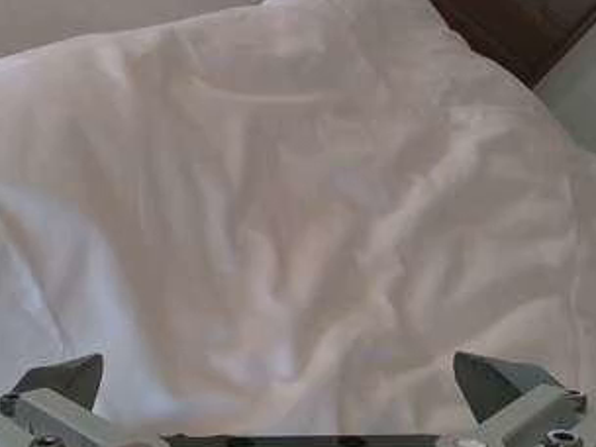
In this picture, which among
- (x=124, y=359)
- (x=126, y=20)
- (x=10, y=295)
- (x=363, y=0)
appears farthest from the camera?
(x=363, y=0)

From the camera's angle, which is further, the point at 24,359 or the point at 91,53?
the point at 91,53

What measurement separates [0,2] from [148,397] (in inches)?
26.92

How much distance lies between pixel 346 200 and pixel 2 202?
1.185ft

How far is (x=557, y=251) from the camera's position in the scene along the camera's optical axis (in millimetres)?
888

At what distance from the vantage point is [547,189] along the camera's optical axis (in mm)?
1057

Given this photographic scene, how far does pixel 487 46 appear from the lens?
3004 mm

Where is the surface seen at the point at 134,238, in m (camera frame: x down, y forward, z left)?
(0.008, 0.403, 0.086)

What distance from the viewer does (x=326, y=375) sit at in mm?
448

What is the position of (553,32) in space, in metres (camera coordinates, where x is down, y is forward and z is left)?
(-0.713, 2.921, -0.948)

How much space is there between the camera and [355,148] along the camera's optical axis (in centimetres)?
73.3

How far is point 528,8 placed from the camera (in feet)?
9.565

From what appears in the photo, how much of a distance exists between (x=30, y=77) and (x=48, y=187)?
92 mm

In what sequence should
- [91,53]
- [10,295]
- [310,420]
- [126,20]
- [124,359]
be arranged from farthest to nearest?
[126,20] → [91,53] → [310,420] → [124,359] → [10,295]

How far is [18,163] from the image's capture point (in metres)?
0.352

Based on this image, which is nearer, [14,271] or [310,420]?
[14,271]

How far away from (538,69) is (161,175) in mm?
2772

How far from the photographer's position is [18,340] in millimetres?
325

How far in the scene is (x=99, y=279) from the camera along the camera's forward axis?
36.4cm

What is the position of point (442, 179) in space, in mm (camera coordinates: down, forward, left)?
(-47, 826, -150)

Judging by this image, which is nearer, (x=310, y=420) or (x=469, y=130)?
(x=310, y=420)

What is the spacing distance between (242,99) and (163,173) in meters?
0.178

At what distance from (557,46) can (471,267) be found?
2.473m
